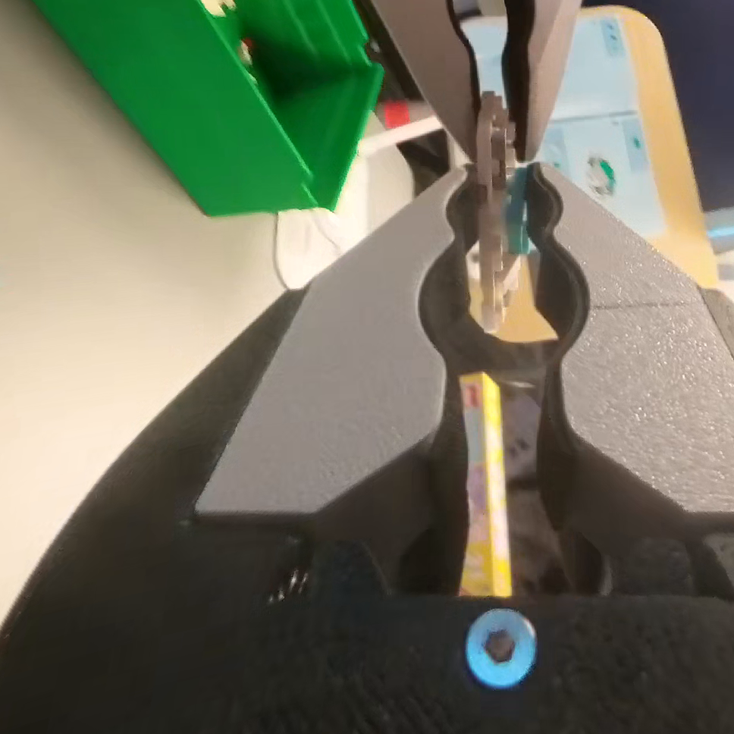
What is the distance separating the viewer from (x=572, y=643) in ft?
0.178

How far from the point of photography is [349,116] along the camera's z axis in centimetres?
50.7

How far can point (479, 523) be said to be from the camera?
1.867 feet

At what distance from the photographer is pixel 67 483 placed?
381 mm

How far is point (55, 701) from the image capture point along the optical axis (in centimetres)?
6.5

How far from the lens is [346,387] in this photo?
8.4cm

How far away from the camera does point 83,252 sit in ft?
1.283

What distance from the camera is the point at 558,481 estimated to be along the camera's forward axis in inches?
3.10
